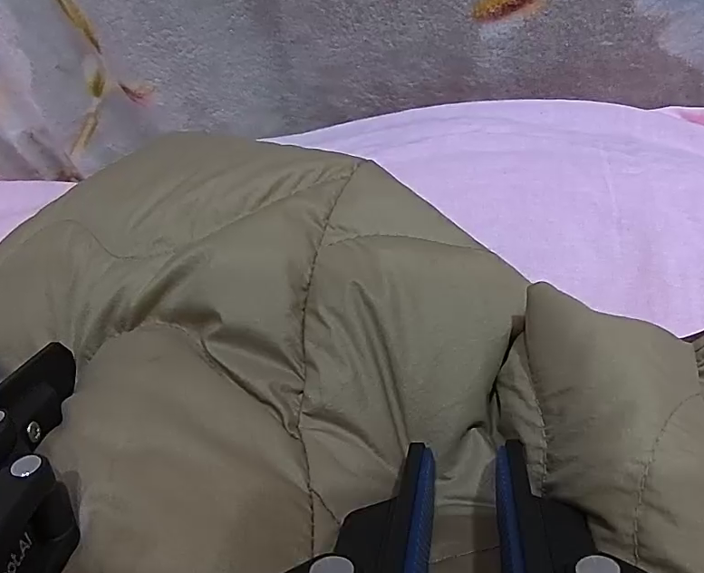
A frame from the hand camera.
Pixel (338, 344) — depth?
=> ~12.6 centimetres
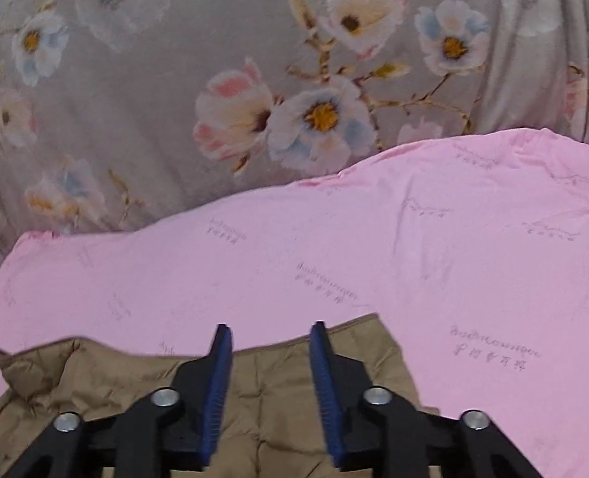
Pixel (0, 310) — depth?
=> ~50.6 centimetres
